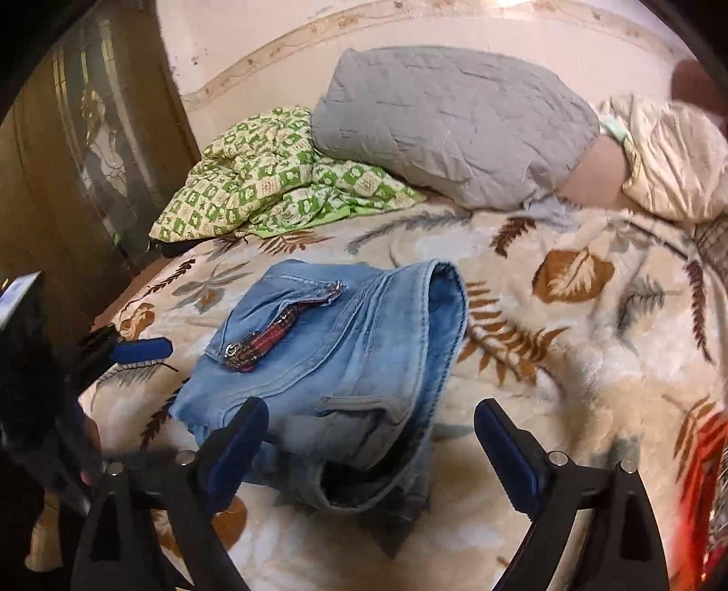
depth of the grey quilted pillow at (455, 122) Approx. 35.3 cm
In three-dimensional space, how far apart are the grey quilted pillow at (455, 122) and the surface at (272, 174)? Approx. 35.0 cm
depth of the cream plush blanket at (568, 363) Approx. 15.9 cm
closer one? the pants at (327, 354) / the crumpled green-and-cream checked cloth at (273, 182) The pants
Camera-to-surface at (424, 161) range? Approx. 39.6 cm
